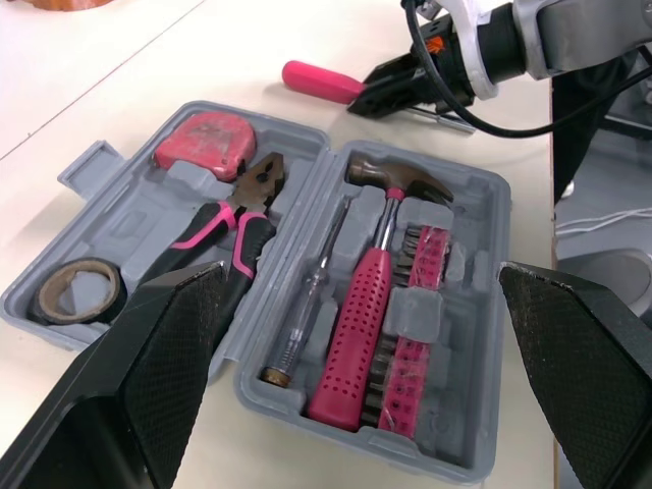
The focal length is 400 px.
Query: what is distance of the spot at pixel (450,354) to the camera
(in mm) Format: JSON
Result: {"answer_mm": 209}
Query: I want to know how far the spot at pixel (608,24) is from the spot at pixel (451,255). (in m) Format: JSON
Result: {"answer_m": 0.164}
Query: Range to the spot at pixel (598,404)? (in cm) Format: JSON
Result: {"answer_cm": 6.6}
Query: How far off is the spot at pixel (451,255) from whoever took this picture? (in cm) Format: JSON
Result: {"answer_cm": 24.3}
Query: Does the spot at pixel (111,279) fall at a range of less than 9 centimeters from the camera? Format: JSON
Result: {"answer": false}
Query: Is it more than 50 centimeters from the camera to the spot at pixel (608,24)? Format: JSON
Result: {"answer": false}
